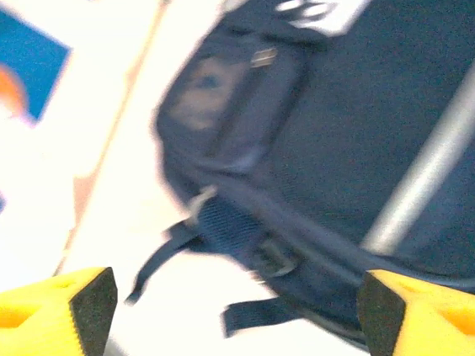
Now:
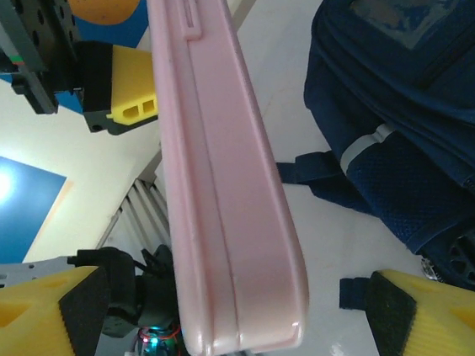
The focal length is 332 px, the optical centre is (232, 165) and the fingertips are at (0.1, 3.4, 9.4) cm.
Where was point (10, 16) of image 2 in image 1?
out of view
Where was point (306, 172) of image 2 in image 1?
[179, 240]
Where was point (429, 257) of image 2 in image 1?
[256, 268]
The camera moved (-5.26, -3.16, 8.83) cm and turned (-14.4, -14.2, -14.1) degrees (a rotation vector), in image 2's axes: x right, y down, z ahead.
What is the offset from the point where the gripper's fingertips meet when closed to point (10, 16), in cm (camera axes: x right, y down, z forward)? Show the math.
Match in image 1: out of view, so can't triangulate
Depth by eye ~ 12.9 cm
Right of the camera = (x - centre x) * depth / focal length = (10 - 232) * 12.9 / 332 = -8.6 cm
Down from the camera = (y - centre y) * depth / focal length = (16 - 165) * 12.9 / 332 = -5.8 cm
From the fingertips = (right, down, depth) - fingertips = (-8.6, -5.8, 12.9) - (0.1, 3.4, 9.4) = (-8.7, -9.2, 3.5) cm
Between the fingers? no
